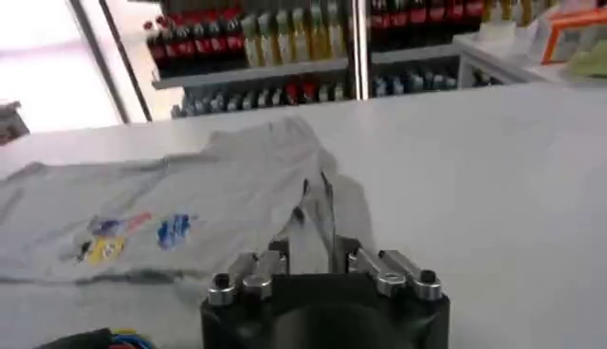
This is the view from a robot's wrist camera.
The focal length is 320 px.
Would pixel (548,56) be more than 37 centimeters from the camera in this shot? True or false? True
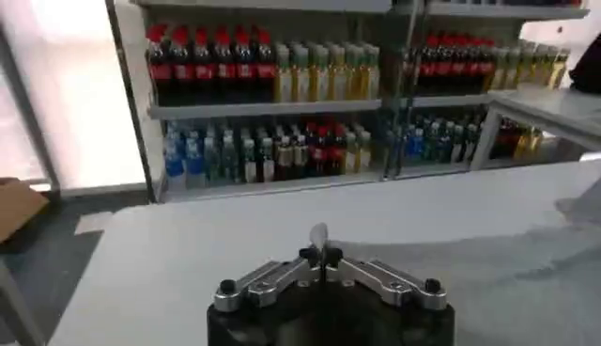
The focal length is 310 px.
Would pixel (409,134) be more than 300 centimeters from the camera in this shot? True or false? False
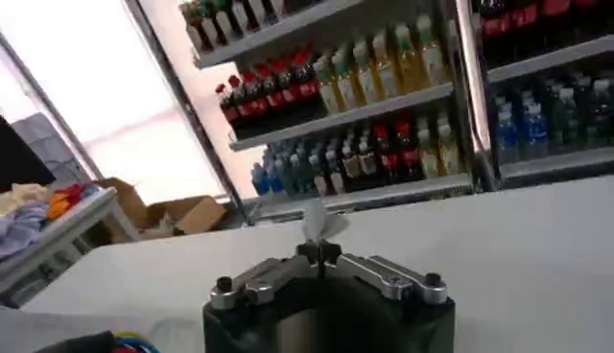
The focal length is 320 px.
Would pixel (164,39) be more than 400 centimeters from the camera in this shot? True or false? False
